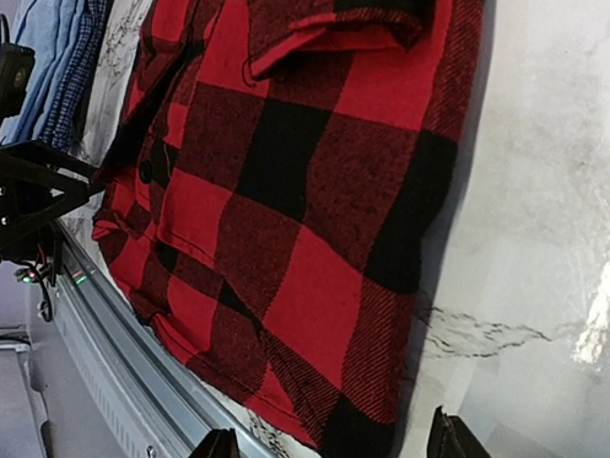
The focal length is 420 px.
From where the picture was taken, pixel (508,338) is about nine centimetres away.
Relative to the camera, pixel (394,351) sits at a depth of ten centimetres.
Pixel (287,192) lies at roughly fourteen centimetres from the camera.
